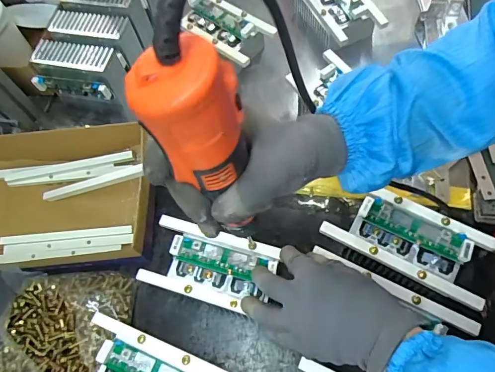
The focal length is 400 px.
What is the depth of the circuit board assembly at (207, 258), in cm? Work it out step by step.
Edge pixels: (158, 224), (279, 259)
Physical size ≈ 14.2 cm
Size in the image = √((279 - 158)² + (259 - 224)²) = 126 px
Depth = focal length × physical size / size in the image = 400 × 14.2 / 126 = 45.1 cm
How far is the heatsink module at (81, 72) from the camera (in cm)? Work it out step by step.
Edge pixels: (31, 57), (125, 98)
Physical size ≈ 15.8 cm
Size in the image = √((125 - 31)² + (98 - 57)²) = 103 px
Depth = focal length × physical size / size in the image = 400 × 15.8 / 103 = 61.4 cm
